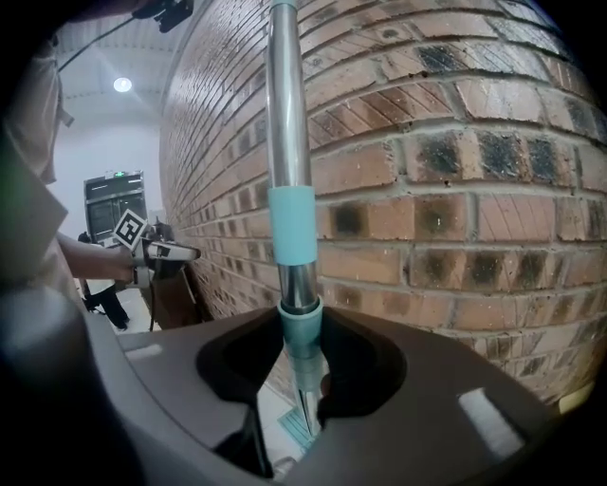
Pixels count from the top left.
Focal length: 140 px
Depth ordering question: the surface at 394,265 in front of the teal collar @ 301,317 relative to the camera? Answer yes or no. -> No
